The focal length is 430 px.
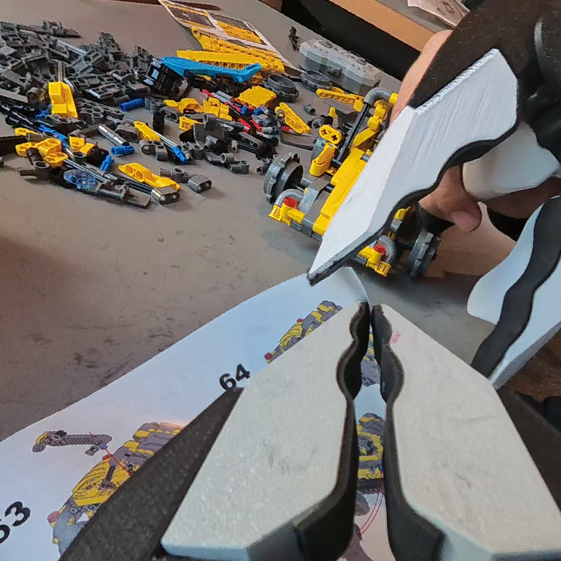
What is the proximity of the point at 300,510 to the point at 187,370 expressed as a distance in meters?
0.152

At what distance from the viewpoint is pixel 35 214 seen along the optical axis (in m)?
0.276

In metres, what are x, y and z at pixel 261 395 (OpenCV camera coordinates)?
(-0.004, 0.025, 0.094)

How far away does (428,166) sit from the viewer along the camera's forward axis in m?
0.143

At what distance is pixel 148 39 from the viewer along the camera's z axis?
21.49 inches

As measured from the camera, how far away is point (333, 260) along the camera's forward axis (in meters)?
0.141

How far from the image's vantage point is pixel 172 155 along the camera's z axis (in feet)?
1.174

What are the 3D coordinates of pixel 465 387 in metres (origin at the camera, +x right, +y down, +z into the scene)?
(0.040, 0.023, 0.087)

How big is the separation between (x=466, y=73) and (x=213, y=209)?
8.06 inches

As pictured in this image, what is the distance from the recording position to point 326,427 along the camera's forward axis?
3.25 inches

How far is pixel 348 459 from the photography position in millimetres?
74

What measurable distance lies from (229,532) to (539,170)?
0.179 metres

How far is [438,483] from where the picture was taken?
0.215 feet

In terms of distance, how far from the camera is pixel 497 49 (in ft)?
0.498

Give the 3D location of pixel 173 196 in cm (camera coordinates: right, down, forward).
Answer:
(-6.5, -5.2, 31.7)
